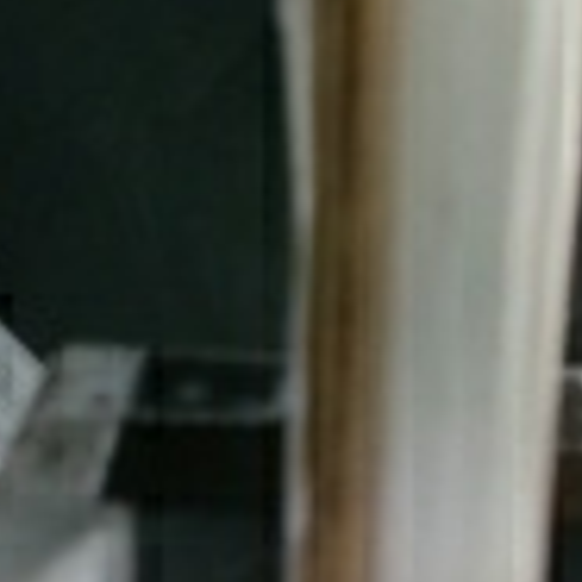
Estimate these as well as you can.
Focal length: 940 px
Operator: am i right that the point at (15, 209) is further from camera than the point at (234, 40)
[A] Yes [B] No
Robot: [A] Yes
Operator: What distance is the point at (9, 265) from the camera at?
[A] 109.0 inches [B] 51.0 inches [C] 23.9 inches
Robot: [C] 23.9 inches
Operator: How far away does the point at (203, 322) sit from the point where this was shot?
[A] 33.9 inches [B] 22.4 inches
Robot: [B] 22.4 inches
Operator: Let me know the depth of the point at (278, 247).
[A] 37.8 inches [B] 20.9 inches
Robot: [B] 20.9 inches
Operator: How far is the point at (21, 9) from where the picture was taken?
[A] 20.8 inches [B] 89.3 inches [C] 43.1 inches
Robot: [A] 20.8 inches
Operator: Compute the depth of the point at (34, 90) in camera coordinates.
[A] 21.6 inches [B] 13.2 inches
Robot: [A] 21.6 inches
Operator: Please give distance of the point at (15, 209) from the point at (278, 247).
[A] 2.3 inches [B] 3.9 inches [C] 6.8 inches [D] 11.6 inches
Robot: [C] 6.8 inches
